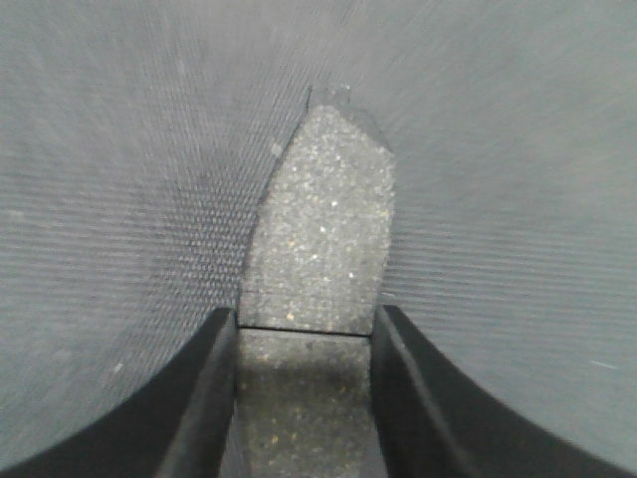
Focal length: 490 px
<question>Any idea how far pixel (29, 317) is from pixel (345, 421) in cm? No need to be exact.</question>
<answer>9</answer>
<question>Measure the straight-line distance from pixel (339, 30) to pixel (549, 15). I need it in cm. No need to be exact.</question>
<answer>7</answer>
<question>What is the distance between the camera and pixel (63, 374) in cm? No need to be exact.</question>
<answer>14</answer>
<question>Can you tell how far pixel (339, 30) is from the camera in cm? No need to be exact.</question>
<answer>16</answer>
